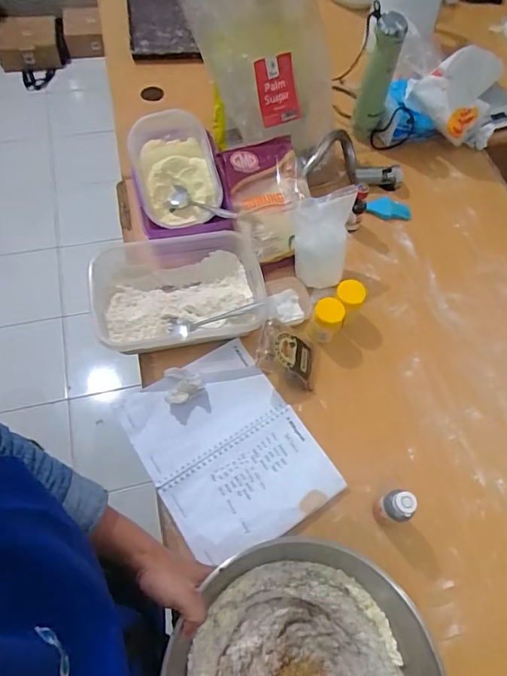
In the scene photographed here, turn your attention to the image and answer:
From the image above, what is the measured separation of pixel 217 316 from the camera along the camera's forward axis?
27.43 inches

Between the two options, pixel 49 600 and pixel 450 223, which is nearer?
pixel 49 600

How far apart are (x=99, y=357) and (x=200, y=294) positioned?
85.6 centimetres

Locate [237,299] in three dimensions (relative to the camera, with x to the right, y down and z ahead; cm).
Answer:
(-2.5, -5.9, 71.0)

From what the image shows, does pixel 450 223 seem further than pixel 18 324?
No

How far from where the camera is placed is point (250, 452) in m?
0.62

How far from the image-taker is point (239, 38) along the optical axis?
72.2 centimetres

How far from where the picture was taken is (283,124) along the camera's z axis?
0.80 meters

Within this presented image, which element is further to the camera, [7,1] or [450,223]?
[7,1]

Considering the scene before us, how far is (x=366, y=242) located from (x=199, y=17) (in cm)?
43.6

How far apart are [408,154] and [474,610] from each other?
31.03 inches

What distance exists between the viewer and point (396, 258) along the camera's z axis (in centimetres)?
81.1

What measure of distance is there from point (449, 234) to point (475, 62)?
29.4cm

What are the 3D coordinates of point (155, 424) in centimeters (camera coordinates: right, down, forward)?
(-13.4, 11.8, 63.3)

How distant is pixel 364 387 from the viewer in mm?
682

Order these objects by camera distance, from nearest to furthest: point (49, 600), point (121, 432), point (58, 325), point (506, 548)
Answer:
point (49, 600)
point (506, 548)
point (121, 432)
point (58, 325)

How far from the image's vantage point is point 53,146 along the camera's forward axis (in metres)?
1.90

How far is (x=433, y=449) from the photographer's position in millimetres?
645

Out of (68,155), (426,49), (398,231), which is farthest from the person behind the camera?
(68,155)

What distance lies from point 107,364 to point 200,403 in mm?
905

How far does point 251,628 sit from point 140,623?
0.421 ft

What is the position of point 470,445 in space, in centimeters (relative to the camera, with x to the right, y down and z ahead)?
(30.5, 15.1, 65.1)

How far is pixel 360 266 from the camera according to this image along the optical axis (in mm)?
780
